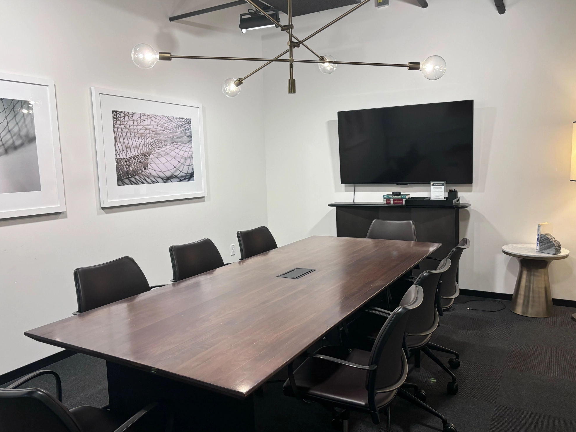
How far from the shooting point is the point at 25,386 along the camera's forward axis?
304 cm

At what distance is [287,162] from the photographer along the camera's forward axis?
568cm

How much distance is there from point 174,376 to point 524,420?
206cm

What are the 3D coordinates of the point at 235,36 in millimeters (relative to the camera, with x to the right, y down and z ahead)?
(-657, -2231, 5281)

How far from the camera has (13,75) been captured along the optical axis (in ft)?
10.2

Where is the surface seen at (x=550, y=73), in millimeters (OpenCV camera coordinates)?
(2539, -1379, 4069)

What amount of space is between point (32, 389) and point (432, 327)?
205 centimetres

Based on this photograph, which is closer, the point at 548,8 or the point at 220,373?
the point at 220,373

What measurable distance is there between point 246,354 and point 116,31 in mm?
3423

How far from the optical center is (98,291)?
2.50 m

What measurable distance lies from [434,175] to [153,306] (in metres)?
3.42

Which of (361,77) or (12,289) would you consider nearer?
(12,289)

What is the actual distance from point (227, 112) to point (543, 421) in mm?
4329

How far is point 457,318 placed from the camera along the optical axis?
4.01 metres

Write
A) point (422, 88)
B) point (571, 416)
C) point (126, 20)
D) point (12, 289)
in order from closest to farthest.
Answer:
1. point (571, 416)
2. point (12, 289)
3. point (126, 20)
4. point (422, 88)

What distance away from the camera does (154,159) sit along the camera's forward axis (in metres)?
4.27

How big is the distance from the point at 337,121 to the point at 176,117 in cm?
195

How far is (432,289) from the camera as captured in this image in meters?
2.38

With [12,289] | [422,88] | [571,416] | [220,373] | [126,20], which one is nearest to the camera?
[220,373]

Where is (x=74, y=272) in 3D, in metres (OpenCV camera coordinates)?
(-1.21, 0.32, 2.42)

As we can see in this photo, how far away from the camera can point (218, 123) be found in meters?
5.08

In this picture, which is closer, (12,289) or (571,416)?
(571,416)

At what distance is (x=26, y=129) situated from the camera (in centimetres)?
320
